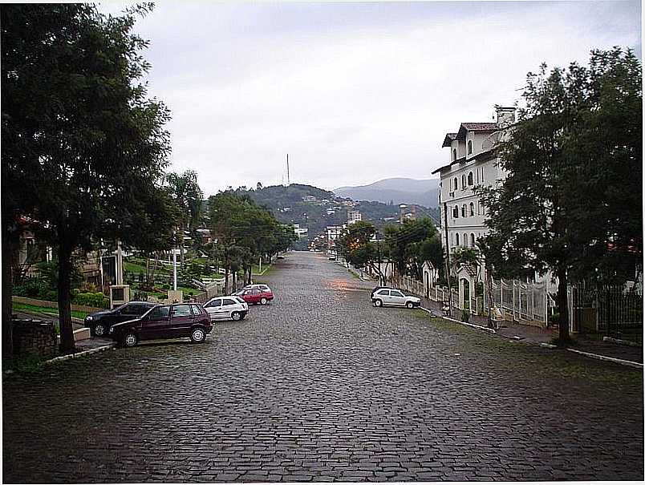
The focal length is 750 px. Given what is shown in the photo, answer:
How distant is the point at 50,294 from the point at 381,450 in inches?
491

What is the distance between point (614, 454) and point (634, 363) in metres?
4.67

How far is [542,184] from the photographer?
460 inches

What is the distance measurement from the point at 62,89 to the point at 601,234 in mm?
6737

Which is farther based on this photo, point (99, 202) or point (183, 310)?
point (183, 310)

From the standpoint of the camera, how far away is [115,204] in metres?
10.2

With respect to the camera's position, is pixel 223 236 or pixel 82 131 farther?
pixel 223 236

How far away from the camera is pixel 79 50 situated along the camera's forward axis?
27.7 feet

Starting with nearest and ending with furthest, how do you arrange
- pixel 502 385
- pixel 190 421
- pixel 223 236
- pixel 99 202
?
pixel 190 421 < pixel 502 385 < pixel 99 202 < pixel 223 236

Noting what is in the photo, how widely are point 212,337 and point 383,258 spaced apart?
75.7 feet

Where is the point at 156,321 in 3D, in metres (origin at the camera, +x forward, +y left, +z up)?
(12.80, 2.83, -1.34)

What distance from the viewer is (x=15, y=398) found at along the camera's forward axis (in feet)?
24.3

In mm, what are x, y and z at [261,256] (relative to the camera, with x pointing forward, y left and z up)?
(35344, 2852, -680)

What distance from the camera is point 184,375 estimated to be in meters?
8.95

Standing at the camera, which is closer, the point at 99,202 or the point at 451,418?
the point at 451,418

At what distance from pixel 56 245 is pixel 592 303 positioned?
9.36m

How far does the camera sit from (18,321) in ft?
35.4

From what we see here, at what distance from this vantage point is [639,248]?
9.16 metres

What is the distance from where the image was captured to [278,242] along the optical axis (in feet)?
134

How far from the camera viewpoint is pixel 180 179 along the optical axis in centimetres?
1542

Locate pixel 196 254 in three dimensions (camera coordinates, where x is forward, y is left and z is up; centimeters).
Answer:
(2536, 424, -41)

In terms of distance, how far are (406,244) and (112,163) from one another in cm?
2415

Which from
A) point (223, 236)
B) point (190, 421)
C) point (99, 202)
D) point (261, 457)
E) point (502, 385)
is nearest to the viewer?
point (261, 457)
